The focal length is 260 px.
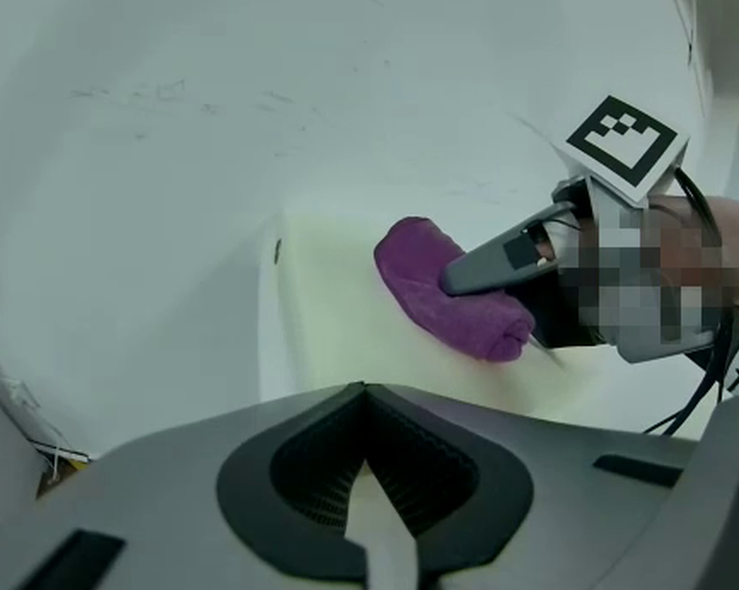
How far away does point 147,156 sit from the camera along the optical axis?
0.229 m

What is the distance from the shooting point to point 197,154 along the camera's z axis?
0.253m

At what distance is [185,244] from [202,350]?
0.644 ft

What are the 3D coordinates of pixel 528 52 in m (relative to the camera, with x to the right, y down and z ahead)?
(0.295, -0.433, 0.303)

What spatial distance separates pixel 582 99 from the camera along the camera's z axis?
15.50 inches

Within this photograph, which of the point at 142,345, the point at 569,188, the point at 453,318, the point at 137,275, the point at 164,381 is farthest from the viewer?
the point at 164,381

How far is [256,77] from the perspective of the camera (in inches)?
9.00

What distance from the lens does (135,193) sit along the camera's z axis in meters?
0.246

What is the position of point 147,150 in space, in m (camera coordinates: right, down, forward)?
(-0.274, -0.170, 0.226)

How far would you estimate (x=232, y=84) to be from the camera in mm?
224

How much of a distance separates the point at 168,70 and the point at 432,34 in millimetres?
356

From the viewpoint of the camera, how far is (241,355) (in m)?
0.438

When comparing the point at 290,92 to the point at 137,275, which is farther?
the point at 137,275

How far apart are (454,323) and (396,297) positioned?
5.3 centimetres

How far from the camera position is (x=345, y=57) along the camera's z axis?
24.6 cm

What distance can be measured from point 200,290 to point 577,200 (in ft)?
1.463

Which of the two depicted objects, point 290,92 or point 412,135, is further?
point 412,135
